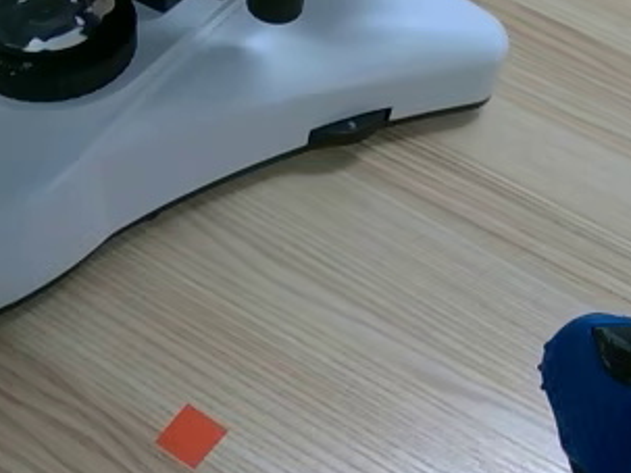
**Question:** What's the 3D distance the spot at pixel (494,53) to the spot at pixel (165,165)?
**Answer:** approximately 169mm

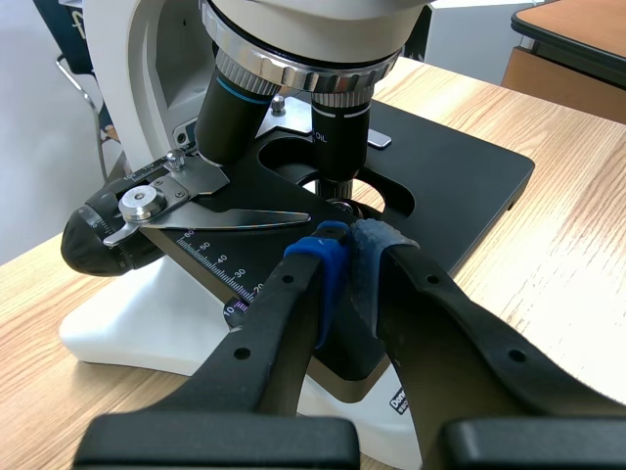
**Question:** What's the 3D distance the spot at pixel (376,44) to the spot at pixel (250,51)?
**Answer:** approximately 36mm

